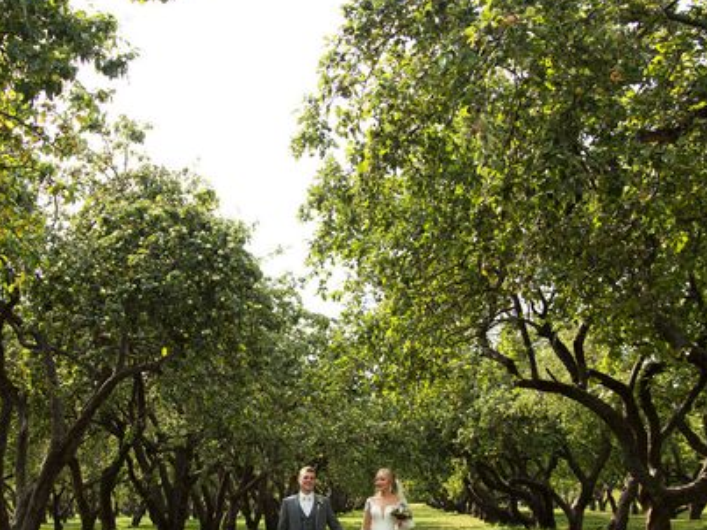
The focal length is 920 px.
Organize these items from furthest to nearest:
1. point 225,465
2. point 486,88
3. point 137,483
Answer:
point 225,465 > point 137,483 > point 486,88

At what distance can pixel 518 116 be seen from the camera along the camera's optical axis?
35.3ft

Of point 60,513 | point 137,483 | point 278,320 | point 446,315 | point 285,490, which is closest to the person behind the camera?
point 446,315

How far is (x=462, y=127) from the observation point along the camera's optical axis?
11583 mm

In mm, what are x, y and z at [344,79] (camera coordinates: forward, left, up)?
(12173, 142, 2414)

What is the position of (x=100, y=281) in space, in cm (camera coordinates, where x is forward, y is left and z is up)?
(1880, 528, -35)

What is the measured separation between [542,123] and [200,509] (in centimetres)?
3963

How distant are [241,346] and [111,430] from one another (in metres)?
9.28

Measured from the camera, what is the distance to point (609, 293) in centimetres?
1461

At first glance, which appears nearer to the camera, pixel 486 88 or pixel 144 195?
pixel 486 88

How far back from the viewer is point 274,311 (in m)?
20.8

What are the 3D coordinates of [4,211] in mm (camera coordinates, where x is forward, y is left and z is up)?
(11370, 4457, 684)

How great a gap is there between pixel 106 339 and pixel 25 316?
233 cm

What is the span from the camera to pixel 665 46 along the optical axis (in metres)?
11.7

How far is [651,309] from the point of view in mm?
14625

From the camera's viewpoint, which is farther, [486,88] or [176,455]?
[176,455]

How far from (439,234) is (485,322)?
566 cm

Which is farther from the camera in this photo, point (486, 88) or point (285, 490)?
point (285, 490)

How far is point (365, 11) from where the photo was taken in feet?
38.8

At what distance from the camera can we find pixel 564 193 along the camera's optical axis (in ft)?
34.0

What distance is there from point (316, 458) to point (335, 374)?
25272 millimetres

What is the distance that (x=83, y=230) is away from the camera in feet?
66.6

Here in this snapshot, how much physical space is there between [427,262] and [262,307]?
627 centimetres
